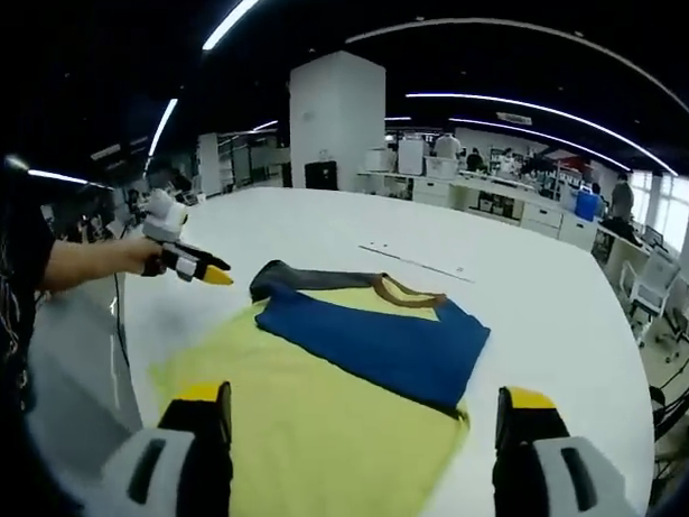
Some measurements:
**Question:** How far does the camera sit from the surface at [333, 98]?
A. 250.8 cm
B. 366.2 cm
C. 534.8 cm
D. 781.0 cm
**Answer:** A. 250.8 cm

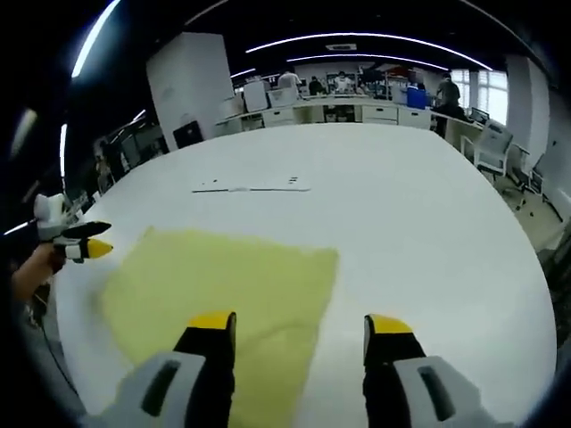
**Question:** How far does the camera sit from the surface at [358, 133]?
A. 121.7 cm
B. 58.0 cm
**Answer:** B. 58.0 cm

